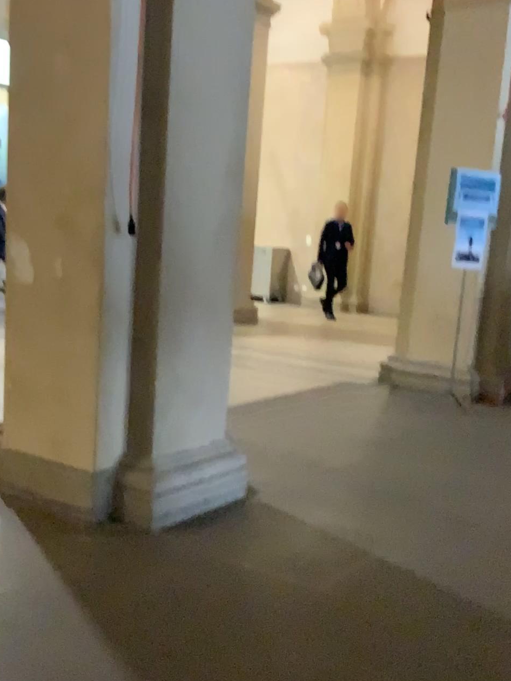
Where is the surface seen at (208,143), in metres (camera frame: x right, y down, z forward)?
(-0.19, -0.82, 3.68)

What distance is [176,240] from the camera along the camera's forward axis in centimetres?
367

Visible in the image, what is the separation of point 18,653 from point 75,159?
6.38ft

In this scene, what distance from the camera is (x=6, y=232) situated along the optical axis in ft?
12.4

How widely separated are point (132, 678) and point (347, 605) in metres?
0.88

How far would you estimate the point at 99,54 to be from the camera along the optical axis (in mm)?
3453

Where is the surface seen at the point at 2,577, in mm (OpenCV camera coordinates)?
(-888, 828, 2991)

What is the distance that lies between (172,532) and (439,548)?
112 cm

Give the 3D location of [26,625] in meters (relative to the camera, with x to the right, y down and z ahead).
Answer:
(-0.71, 0.88, 2.63)

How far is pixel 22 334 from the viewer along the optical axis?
3.75 m

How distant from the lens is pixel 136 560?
322 cm

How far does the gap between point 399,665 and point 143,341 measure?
168 cm

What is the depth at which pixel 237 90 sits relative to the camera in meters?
3.73

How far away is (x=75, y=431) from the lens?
3584 millimetres

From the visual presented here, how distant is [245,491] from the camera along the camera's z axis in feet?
13.6

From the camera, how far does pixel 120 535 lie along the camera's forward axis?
3.48m
